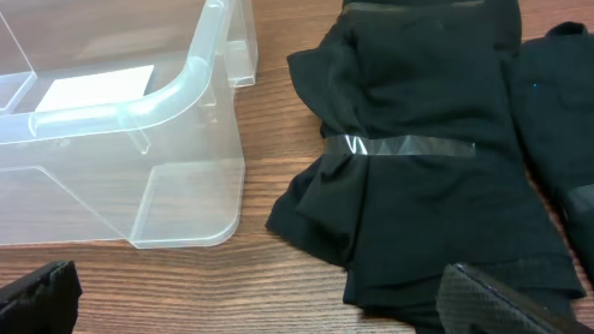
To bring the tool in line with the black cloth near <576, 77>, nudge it right.
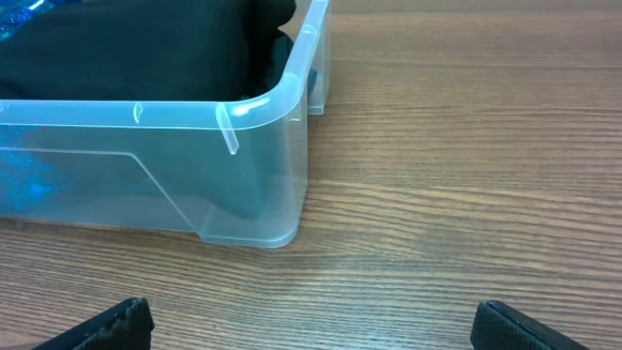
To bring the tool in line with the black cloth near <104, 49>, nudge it left.
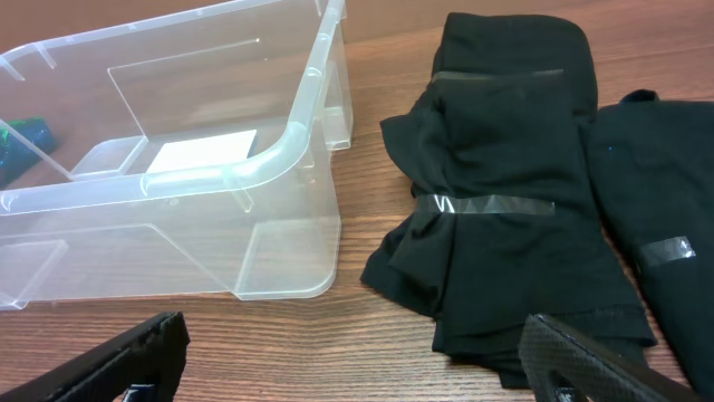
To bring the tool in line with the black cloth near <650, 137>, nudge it right.
